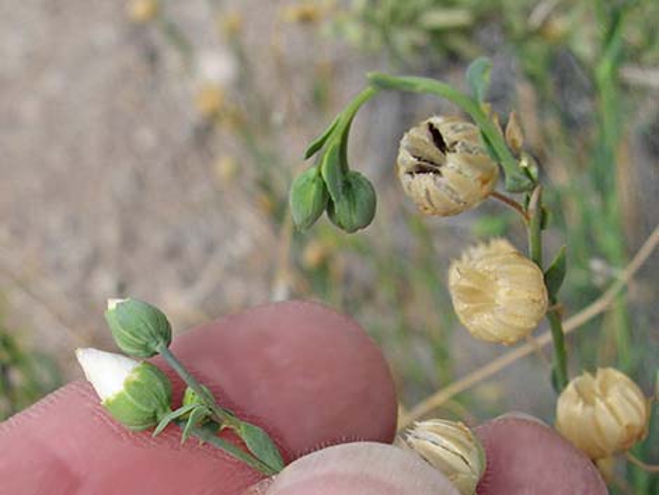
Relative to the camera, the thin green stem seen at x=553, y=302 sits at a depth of one hundred ten millimetres.
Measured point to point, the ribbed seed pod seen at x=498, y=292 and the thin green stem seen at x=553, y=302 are six millimetres apart.
